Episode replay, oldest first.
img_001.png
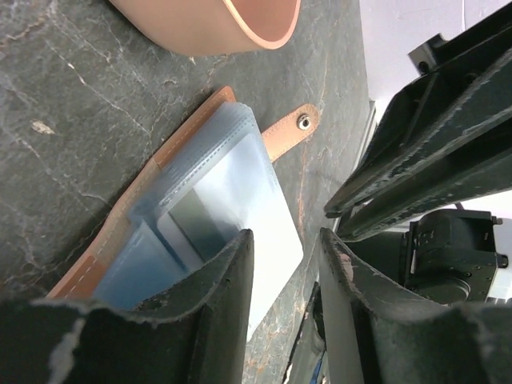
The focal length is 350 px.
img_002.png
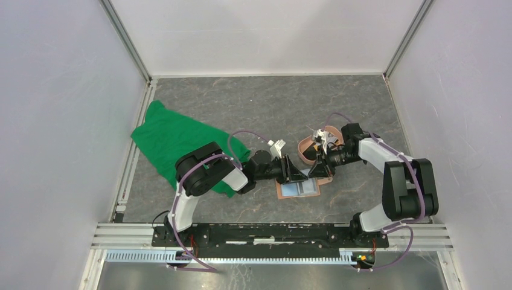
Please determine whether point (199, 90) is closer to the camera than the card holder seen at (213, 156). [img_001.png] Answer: No.
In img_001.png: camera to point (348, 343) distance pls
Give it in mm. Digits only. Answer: 73
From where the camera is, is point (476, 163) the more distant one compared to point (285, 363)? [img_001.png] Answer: No.
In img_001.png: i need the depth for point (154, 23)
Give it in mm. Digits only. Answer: 110
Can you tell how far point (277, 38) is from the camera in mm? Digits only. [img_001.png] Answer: 126
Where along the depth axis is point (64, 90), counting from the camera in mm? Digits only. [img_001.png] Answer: 103
